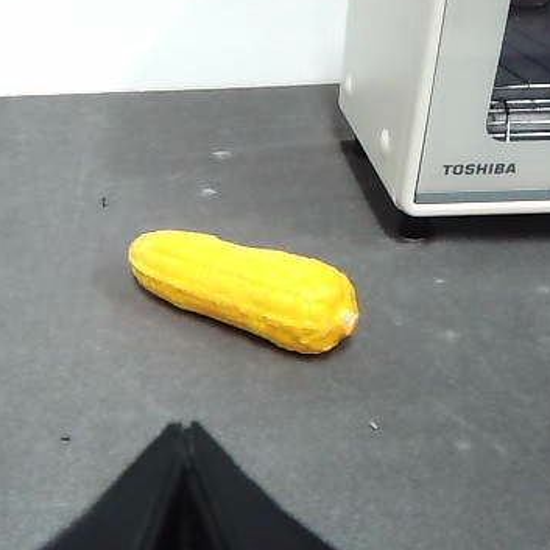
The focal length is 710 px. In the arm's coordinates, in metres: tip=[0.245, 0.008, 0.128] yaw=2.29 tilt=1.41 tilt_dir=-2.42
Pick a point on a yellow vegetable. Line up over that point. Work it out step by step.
Yellow vegetable: pixel (243, 289)
Where the gripper would land: below the picture
Error right in the picture ≈ 0.028 m
Error up in the picture ≈ 0.209 m
Picture right, in the arm's axes = (cos(yaw), sin(yaw)) = (cos(2.29), sin(2.29)) = (-0.659, 0.752)
Picture up, in the arm's axes = (-sin(yaw), cos(yaw)) = (-0.752, -0.659)
Move = error right × picture right + error up × picture up = 0.028 × (-0.659, 0.752) + 0.209 × (-0.752, -0.659) = (-0.176, -0.117) m
Goal = tip + move = (0.245, 0.008) + (-0.176, -0.117) = (0.069, -0.109) m
Length of the move = √((-0.176)² + (-0.117)²) = 0.211 m
Already lined up (within 0.02 m)? 0.211 ≥ 0.02, so no
